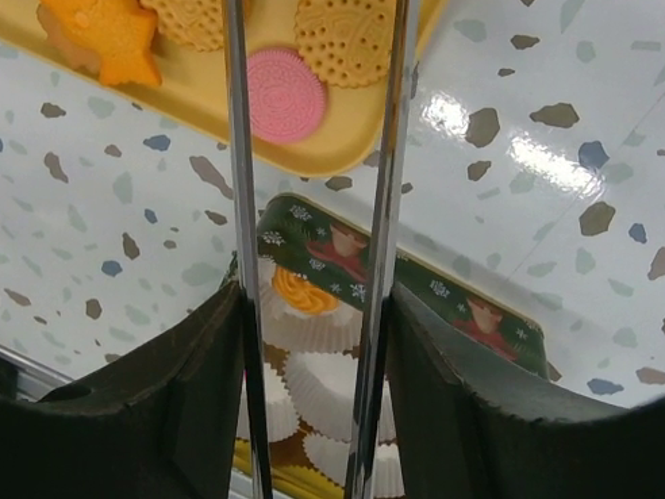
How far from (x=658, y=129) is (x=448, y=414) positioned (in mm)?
207

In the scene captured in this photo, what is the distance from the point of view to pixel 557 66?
0.713ft

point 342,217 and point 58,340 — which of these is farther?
point 58,340

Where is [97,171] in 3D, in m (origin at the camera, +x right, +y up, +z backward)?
(-0.133, 0.045, -0.296)

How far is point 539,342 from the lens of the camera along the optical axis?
0.929 ft

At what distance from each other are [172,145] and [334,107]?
3.65 inches

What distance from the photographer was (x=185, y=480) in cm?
7.8

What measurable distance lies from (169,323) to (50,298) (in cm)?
9.0

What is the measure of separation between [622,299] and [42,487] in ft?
0.94

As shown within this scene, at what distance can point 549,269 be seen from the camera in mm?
273

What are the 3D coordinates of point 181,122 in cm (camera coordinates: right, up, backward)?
(-7.2, 6.1, -25.1)

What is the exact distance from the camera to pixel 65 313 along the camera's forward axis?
37.3 centimetres

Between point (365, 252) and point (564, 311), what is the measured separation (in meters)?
0.11

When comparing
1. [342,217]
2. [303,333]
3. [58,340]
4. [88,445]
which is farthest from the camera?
[58,340]

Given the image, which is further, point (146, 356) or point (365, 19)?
point (365, 19)

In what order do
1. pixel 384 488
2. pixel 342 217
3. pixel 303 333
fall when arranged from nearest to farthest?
pixel 342 217 < pixel 303 333 < pixel 384 488

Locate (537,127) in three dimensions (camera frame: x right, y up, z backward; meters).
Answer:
(0.090, 0.054, -0.233)

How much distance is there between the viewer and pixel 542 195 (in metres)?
0.25

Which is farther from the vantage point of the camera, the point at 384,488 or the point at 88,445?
the point at 384,488

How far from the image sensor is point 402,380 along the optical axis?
112mm

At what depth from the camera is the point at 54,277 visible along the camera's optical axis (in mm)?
355

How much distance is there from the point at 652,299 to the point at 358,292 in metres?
0.15

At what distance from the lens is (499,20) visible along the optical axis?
212 millimetres
